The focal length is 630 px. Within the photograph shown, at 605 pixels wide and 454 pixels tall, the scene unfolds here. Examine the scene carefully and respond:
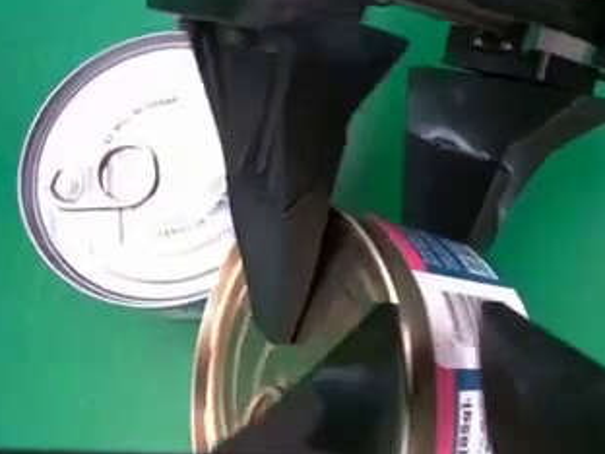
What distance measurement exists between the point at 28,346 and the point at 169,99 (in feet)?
0.307

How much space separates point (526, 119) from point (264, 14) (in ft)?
0.249

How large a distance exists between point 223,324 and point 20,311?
10.0cm

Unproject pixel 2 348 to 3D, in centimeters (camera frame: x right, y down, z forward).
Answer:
(-9.7, 3.9, 21.4)

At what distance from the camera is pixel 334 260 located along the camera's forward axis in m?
0.132

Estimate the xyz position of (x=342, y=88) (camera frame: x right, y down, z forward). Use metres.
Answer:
(0.008, -0.026, 0.117)

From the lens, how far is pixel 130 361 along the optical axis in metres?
0.207

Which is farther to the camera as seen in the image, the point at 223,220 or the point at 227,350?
the point at 223,220

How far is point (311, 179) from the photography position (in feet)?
0.409

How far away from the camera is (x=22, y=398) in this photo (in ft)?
0.685

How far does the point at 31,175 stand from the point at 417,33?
0.138 meters

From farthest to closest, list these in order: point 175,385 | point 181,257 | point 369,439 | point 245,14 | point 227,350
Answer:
point 175,385, point 181,257, point 227,350, point 245,14, point 369,439

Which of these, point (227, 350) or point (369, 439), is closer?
point (369, 439)

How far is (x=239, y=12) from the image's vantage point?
102 millimetres

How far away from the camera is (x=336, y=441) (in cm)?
6.8

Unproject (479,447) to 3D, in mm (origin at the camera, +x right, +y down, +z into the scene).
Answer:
(29, 36, 100)

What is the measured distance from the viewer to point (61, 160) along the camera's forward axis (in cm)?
19.0

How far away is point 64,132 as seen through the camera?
0.192m

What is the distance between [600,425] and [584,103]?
0.104 metres

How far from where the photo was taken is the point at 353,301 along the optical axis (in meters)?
0.126

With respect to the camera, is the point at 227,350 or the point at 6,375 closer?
the point at 227,350

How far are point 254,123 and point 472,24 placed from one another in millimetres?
63

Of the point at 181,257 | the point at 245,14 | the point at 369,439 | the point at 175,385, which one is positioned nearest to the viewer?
the point at 369,439
